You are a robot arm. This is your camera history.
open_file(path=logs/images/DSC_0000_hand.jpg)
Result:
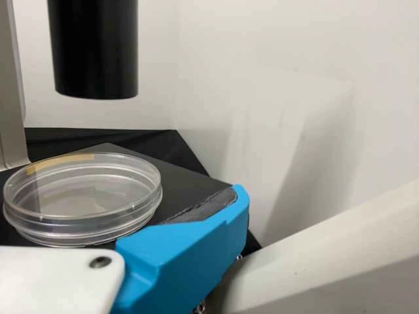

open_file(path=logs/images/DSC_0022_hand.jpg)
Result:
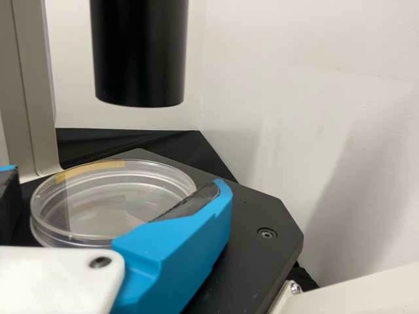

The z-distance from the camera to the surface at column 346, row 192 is 36.2 centimetres.
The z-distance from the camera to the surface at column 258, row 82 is 57.5 centimetres.
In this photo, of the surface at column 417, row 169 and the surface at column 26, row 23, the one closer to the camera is the surface at column 26, row 23.
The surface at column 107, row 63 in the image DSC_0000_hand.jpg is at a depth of 15.5 centimetres.
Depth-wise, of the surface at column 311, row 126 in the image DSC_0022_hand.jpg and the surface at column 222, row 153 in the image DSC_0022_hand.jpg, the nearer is the surface at column 311, row 126 in the image DSC_0022_hand.jpg.
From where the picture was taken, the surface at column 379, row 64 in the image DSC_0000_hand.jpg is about 27.8 centimetres away.
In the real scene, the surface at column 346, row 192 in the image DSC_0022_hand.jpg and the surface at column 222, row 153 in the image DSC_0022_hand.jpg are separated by 46.1 centimetres, point to point.
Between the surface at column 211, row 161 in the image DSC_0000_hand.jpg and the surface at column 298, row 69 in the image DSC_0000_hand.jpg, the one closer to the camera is the surface at column 298, row 69 in the image DSC_0000_hand.jpg.
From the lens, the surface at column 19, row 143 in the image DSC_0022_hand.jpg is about 23.6 centimetres away.
